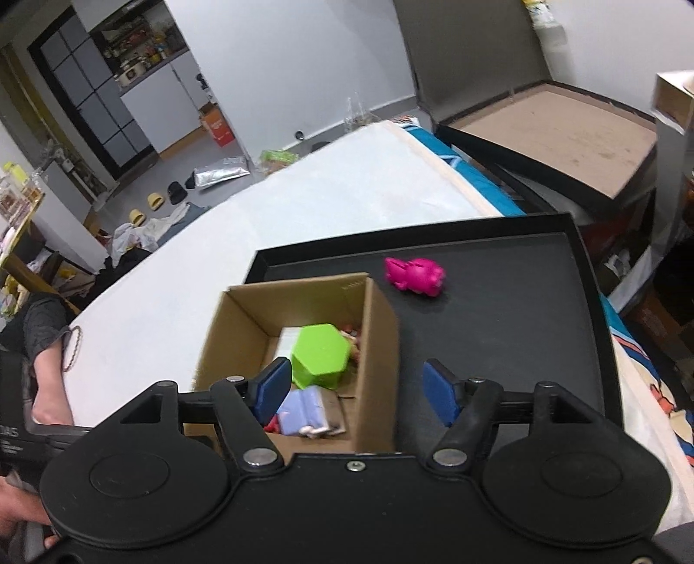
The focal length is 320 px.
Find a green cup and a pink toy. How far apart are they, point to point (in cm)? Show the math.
Green cup: pixel (319, 356), depth ≈ 27.2 cm
Pink toy: pixel (417, 276), depth ≈ 32.4 cm
Offset across the image ≈ 11.7 cm
Depth offset = 32.4 − 27.2 = 5.2 cm
Straight-line distance = √(offset across the image² + depth offset²) = √(11.7² + 5.2²) = 12.8 cm
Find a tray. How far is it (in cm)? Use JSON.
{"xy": [521, 313], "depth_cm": 30.0}
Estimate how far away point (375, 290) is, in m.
0.257
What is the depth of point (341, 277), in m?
0.268
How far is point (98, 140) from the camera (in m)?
2.166
